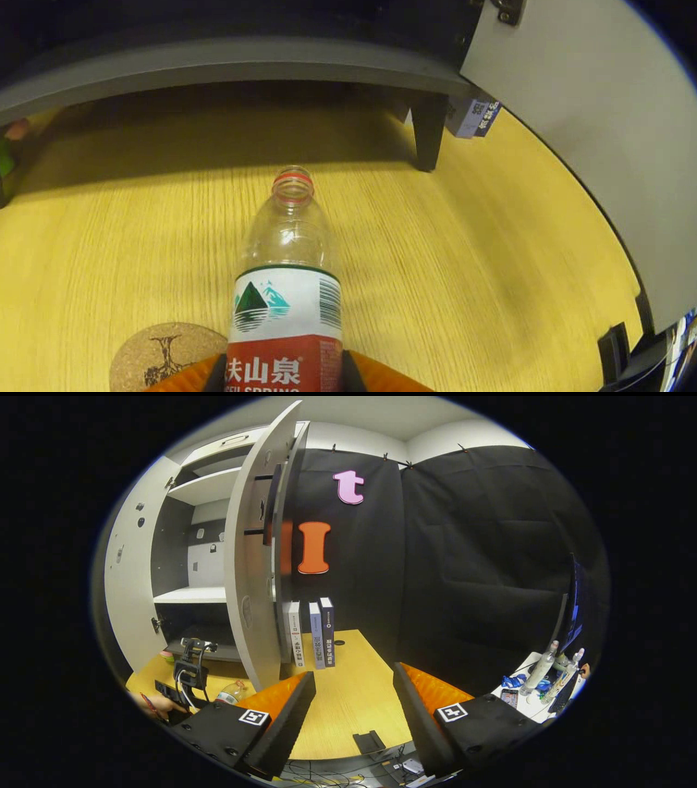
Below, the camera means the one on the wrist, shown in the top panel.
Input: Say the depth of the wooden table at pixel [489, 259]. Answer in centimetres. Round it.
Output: The wooden table at pixel [489, 259] sits about 25 centimetres away.
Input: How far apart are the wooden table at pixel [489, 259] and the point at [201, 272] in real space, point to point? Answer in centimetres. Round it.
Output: Estimated: 24 centimetres.
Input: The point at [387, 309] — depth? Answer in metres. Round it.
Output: Its depth is about 0.19 metres.
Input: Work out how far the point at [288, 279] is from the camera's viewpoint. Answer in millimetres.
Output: 121 millimetres.
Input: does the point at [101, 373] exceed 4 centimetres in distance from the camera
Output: Yes
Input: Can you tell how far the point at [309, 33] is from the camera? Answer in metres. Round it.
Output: It's about 0.22 metres away.
